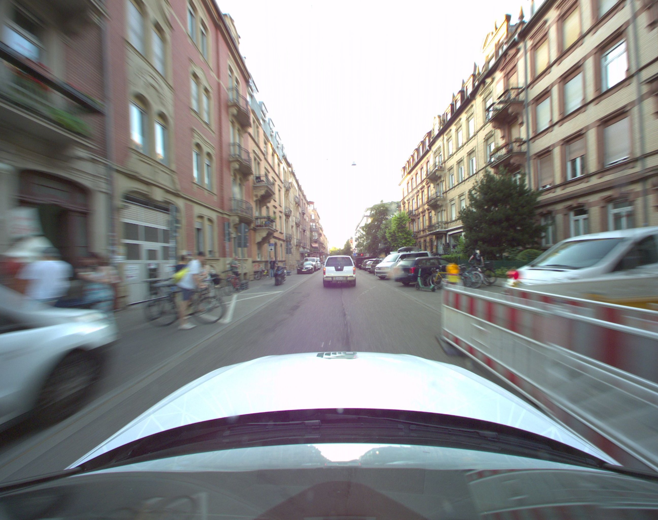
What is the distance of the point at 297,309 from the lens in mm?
7717

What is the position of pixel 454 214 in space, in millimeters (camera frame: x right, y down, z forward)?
(13653, -4906, 27799)

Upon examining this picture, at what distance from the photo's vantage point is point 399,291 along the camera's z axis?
1146cm

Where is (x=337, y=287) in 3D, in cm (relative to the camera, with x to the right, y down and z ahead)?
(20, 157, 1341)

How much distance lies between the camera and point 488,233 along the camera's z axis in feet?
50.0

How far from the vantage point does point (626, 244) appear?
439cm

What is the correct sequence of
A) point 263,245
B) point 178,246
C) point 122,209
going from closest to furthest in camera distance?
1. point 122,209
2. point 178,246
3. point 263,245

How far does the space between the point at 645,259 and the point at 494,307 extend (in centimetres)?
513

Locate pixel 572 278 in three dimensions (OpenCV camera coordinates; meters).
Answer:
(4.87, 0.40, 5.03)

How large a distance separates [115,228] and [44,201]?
1.80m

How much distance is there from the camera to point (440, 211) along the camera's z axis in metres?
30.6

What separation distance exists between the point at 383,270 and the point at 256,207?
12150mm

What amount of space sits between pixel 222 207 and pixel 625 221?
15944 millimetres

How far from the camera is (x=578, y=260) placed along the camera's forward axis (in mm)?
5454

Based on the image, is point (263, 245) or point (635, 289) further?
point (263, 245)

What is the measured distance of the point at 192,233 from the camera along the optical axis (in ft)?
38.3

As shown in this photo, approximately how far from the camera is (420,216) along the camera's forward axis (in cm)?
3840

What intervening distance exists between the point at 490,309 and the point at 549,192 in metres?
17.1

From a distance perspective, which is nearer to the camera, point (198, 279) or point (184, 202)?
point (198, 279)

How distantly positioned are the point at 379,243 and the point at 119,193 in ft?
136

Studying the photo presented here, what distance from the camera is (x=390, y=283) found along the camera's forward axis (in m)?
15.4

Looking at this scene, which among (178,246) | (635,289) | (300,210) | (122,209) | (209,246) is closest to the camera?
(635,289)

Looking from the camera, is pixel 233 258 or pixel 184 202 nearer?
pixel 184 202
